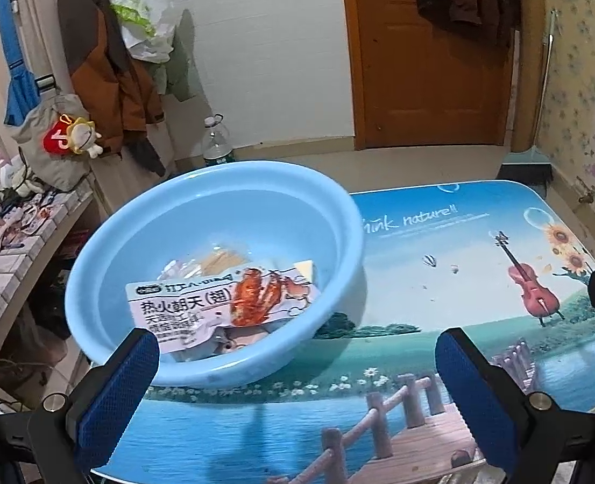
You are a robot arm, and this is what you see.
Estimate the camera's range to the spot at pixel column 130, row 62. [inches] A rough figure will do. 34 inches
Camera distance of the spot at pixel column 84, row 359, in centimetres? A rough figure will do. 88 centimetres
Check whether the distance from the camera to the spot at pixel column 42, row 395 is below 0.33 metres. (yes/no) no
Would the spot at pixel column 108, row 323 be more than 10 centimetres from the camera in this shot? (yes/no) yes
